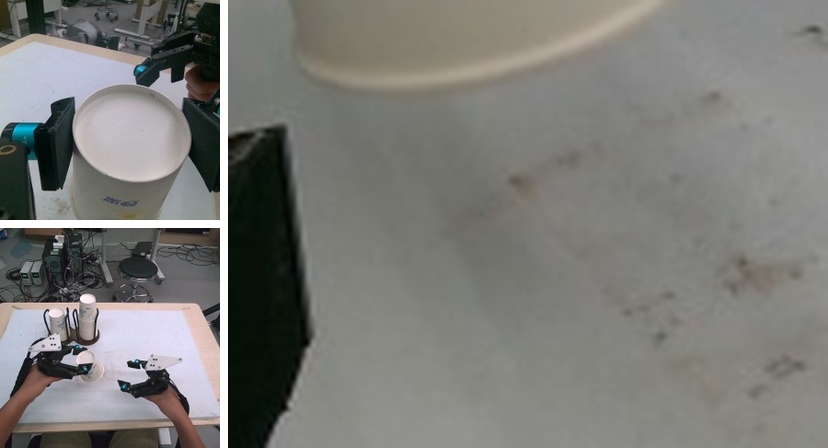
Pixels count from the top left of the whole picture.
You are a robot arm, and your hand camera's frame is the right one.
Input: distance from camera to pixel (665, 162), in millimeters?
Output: 290 millimeters or so.
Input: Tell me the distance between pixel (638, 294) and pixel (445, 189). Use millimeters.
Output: Around 70 millimeters.
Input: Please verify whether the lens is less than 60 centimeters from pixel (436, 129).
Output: Yes.
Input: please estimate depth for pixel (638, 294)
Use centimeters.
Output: I'd say 25.3 centimeters.
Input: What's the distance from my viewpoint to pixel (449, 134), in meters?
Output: Looks like 0.311 meters.
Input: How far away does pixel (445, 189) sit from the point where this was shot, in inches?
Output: 11.5 inches or so.
